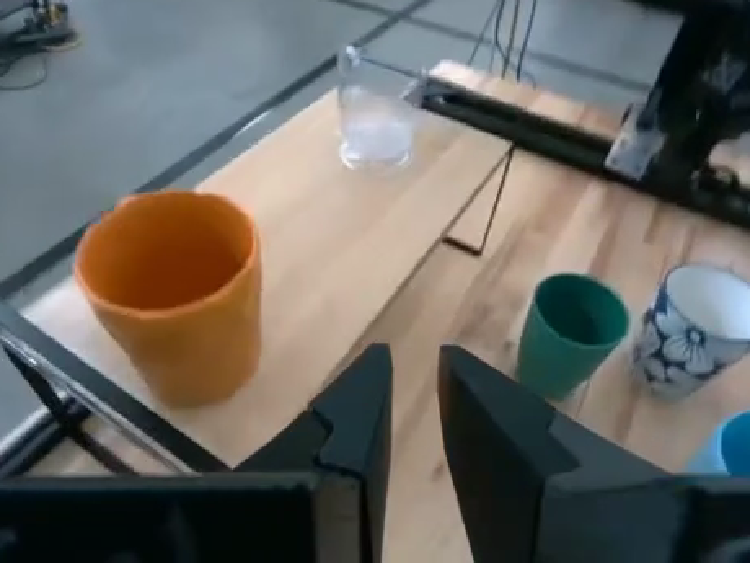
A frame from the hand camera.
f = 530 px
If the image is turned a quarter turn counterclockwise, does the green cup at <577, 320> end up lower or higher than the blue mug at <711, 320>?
lower

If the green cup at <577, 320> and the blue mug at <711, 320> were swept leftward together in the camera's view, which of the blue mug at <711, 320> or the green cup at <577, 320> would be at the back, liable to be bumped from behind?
the blue mug

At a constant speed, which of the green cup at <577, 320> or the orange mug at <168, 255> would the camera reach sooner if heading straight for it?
the orange mug

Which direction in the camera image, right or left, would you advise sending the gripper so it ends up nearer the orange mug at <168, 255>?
left

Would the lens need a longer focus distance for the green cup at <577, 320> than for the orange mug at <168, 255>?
yes

